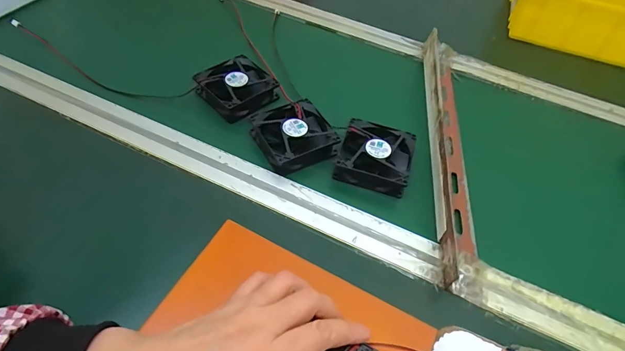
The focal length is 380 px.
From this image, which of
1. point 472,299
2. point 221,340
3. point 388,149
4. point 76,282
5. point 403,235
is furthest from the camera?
point 76,282

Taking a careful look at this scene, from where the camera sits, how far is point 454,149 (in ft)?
1.489

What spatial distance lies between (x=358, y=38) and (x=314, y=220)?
340 mm

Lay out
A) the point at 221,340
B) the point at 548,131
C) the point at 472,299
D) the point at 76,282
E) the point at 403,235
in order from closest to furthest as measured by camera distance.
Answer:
the point at 221,340 < the point at 472,299 < the point at 403,235 < the point at 548,131 < the point at 76,282

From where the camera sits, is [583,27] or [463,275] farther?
[583,27]

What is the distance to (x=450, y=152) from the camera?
0.449 metres

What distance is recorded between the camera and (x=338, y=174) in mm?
413

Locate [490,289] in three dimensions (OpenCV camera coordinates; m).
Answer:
(0.163, 0.104, 0.347)

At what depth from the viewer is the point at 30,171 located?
1.496 ft

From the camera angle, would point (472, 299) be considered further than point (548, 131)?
No

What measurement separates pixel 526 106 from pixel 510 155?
72mm

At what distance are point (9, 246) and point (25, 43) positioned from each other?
29.2 cm

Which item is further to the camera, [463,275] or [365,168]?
[365,168]

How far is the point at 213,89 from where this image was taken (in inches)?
18.20

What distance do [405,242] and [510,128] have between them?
0.289 metres

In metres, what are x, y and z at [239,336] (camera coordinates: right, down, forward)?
(-0.046, 0.100, 0.236)

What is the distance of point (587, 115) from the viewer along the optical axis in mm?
508

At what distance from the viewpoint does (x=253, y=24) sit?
57.9 cm

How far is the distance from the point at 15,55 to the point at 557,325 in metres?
0.742

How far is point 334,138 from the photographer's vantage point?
42.0 centimetres

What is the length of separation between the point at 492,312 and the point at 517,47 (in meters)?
0.500

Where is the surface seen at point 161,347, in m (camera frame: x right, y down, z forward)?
(-0.092, 0.105, 0.231)

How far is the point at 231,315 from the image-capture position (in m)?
0.251
